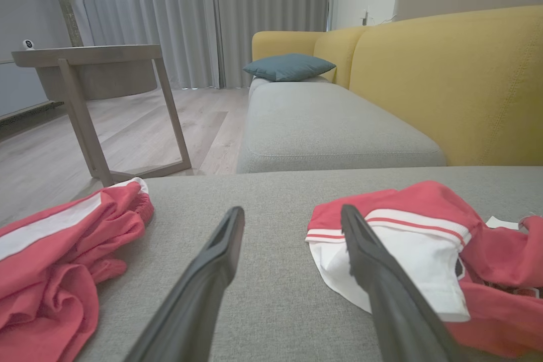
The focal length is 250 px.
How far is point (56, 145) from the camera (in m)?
1.54
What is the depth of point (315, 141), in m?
0.64
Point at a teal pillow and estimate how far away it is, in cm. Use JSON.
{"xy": [292, 67], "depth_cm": 157.9}
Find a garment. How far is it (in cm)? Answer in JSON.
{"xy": [41, 260], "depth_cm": 18.7}
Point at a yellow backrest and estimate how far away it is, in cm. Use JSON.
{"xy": [493, 77], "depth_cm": 55.8}
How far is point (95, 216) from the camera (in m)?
0.22
